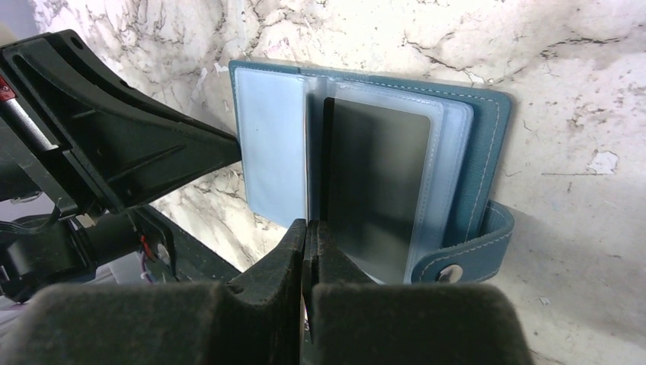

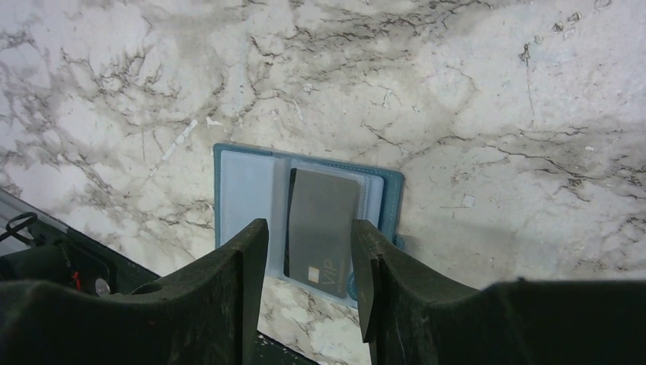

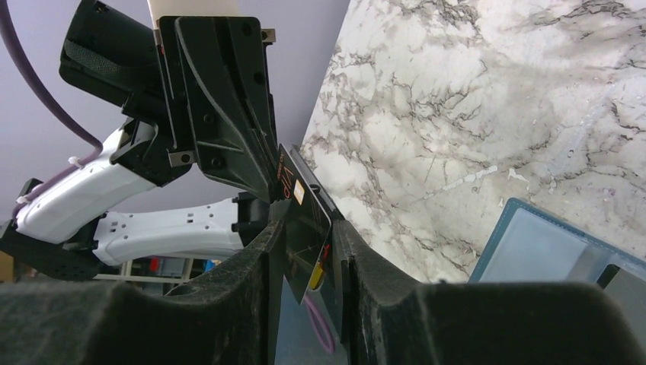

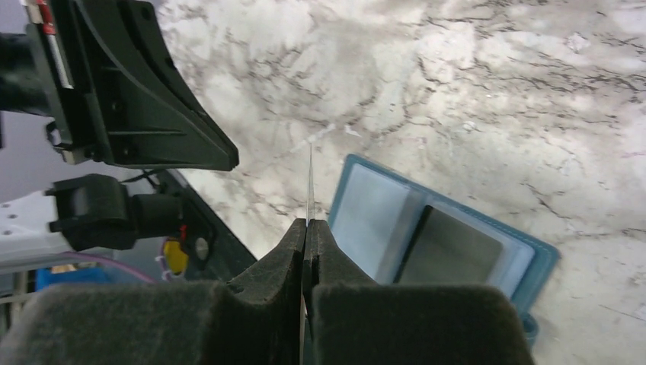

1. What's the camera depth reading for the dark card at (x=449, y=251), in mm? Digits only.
207
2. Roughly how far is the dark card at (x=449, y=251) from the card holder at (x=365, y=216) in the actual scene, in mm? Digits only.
69
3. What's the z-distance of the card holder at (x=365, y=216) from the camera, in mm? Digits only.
255
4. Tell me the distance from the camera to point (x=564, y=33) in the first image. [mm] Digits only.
100
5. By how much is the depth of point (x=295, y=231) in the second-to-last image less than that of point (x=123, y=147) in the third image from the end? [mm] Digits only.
173
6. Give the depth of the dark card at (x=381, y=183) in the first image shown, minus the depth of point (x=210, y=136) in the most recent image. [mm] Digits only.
-49
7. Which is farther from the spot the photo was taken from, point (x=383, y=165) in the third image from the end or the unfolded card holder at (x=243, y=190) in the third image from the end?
unfolded card holder at (x=243, y=190) in the third image from the end
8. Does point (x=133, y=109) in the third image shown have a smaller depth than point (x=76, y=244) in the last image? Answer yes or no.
yes
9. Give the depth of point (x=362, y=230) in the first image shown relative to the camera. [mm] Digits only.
176
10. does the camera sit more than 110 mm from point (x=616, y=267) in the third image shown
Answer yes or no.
yes
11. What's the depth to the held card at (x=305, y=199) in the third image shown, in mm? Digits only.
156
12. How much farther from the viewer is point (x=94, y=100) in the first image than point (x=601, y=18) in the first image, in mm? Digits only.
80
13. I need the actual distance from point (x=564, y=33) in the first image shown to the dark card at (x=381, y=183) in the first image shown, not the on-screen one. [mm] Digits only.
88
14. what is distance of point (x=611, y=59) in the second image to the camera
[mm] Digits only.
155
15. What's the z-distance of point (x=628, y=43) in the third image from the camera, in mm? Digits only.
215
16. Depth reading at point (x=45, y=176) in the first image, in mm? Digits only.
175
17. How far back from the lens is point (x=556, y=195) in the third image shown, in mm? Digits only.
238
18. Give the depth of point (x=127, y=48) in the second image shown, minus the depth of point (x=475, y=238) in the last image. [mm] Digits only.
120
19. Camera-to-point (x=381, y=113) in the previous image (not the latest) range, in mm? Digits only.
462
